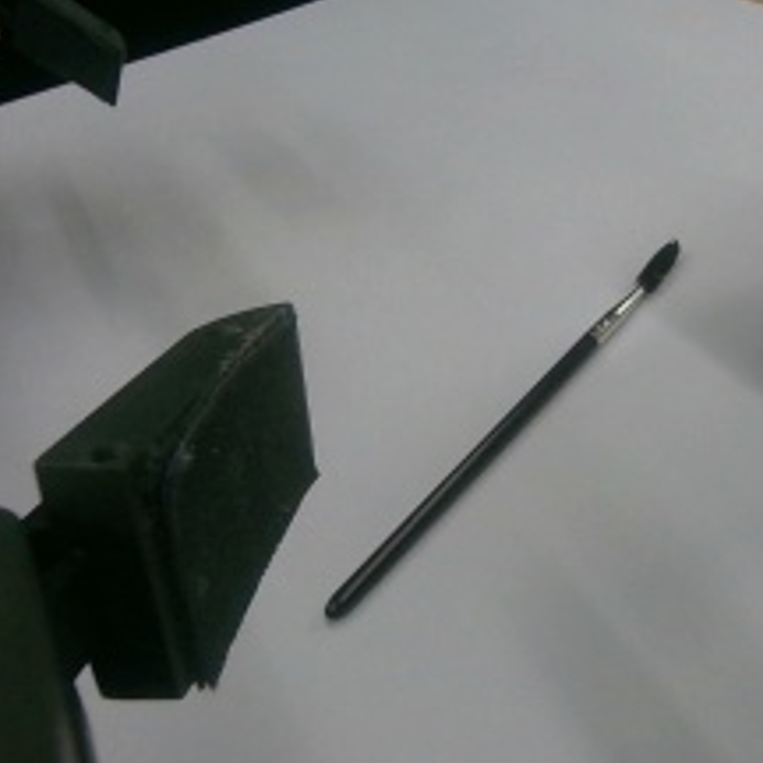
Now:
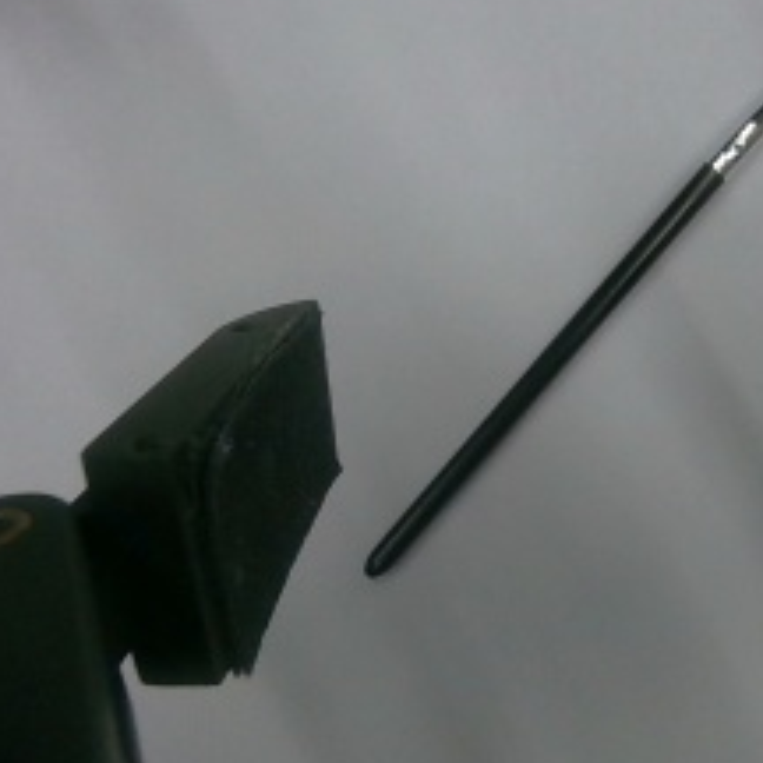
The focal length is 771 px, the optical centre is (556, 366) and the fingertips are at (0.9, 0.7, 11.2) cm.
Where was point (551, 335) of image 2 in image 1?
[483, 434]
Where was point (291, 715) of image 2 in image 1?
[241, 751]
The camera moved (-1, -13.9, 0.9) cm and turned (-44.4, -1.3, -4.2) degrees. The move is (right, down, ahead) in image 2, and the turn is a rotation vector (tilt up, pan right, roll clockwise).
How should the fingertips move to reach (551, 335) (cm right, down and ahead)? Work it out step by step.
In image 1: (483, 434)
Lens distortion: small
With the camera's turn undone = (483, 434) rotated by (44.4, 1.3, 4.2) degrees = (504, -273)
Disparity in y = -273 - 335 = -608 px
Pixels from centre = -273 - 366 = -639 px
Depth = (focal length · move down - pixels from centre · move ahead) / disparity = (771 · (-13.9) - (-639) · 0.9) / (-608) = (-10716.9 - (-575.1)) / (-608) = -10141.8 / (-608) = 16.7 cm
Right of the camera = (x - centre x) · depth / focal length = (551 - 556) · 16.7 / 771 = -0.1 cm
Down from the camera = (y - centre y) · depth / focal length = (335 - 366) · 16.7 / 771 = -0.7 cm
From the fingertips = (right, down, depth) - fingertips = (-0.1, -0.7, 16.7) - (0.9, 0.7, 11.2) = (-1.0, -1.4, 5.5) cm
Would closing now pinch that exact spot? no
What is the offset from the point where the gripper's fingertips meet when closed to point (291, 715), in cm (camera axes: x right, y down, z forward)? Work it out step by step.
In image 1: (241, 751)
Lens distortion: small
With the camera's turn undone = (241, 751) rotated by (44.4, 1.3, 4.2) degrees = (274, 95)
Disparity in y = 95 - 715 = -620 px
Pixels from centre = 95 - 366 = -271 px
Depth = (focal length · move down - pixels from centre · move ahead) / disparity = (771 · (-13.9) - (-271) · 0.9) / (-620) = (-10716.9 - (-243.9)) / (-620) = -10473 / (-620) = 16.9 cm
Right of the camera = (x - centre x) · depth / focal length = (291 - 556) · 16.9 / 771 = -5.8 cm
Down from the camera = (y - centre y) · depth / focal length = (715 - 366) · 16.9 / 771 = 7.6 cm
From the fingertips = (right, down, depth) - fingertips = (-5.8, 7.6, 16.9) - (0.9, 0.7, 11.2) = (-6.7, 6.9, 5.7) cm
Would closing now pinch that exact spot? no
